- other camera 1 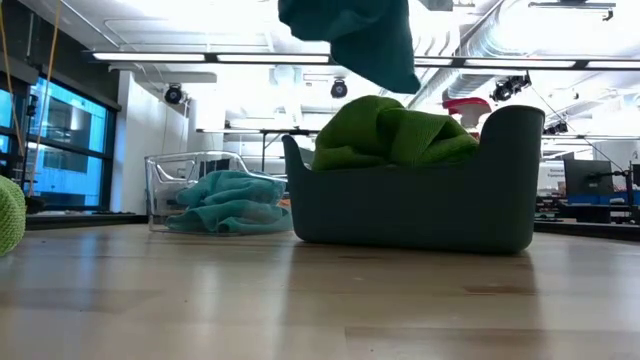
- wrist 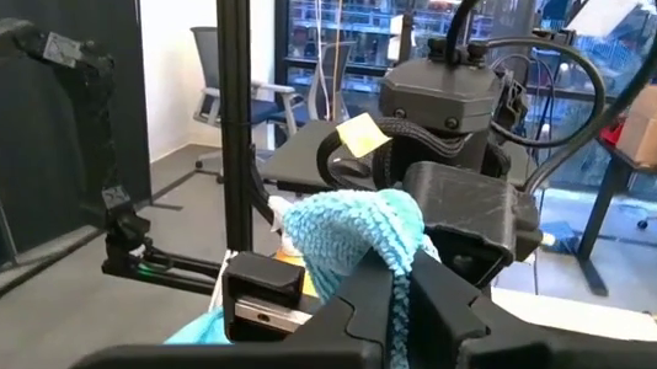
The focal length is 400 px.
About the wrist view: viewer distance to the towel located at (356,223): 0.10 m.
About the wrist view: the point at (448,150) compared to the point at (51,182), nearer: The point at (448,150).
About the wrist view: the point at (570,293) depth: 2.15 m.
